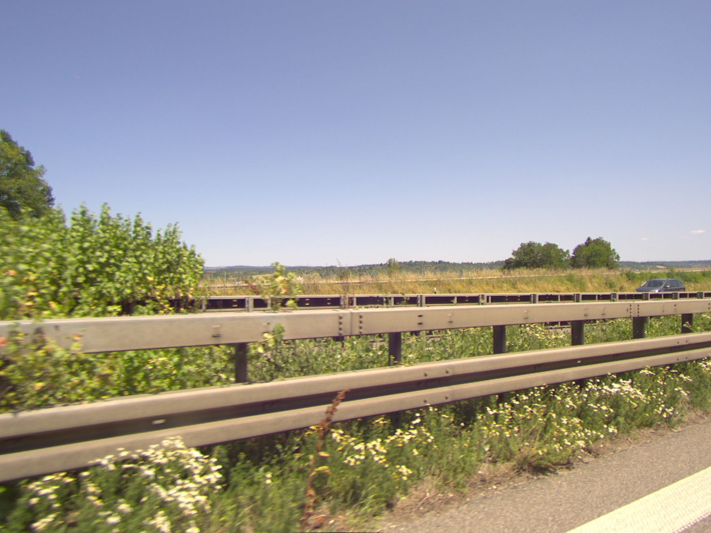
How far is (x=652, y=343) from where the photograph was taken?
211 inches

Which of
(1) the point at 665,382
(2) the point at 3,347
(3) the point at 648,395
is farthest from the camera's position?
(1) the point at 665,382

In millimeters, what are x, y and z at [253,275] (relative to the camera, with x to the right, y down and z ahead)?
(-691, 57, 2923)

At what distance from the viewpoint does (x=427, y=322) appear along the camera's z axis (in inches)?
145

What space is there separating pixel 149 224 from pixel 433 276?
32.0m

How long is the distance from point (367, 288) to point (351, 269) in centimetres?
216

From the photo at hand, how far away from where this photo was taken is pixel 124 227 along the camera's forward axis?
14.0 ft

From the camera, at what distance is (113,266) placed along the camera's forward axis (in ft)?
13.9

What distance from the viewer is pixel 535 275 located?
4246 centimetres

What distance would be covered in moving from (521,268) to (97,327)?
44452mm

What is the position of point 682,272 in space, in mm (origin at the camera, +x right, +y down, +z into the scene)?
(41433, 781, 57025)

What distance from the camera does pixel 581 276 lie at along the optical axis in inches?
1803

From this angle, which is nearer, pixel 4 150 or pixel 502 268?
pixel 502 268

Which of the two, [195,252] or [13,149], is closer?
[195,252]

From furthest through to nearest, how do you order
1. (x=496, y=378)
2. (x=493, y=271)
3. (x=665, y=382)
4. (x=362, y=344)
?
(x=493, y=271)
(x=665, y=382)
(x=362, y=344)
(x=496, y=378)

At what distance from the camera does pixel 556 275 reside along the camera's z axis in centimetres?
4440

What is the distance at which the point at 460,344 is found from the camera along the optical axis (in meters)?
4.23

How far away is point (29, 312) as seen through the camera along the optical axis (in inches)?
89.1

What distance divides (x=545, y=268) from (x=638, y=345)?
42.7 m

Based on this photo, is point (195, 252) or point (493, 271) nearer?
point (195, 252)

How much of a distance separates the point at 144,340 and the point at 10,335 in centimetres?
62

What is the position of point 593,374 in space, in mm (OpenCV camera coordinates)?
(2666, 1165, 5004)

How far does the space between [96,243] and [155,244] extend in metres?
0.60
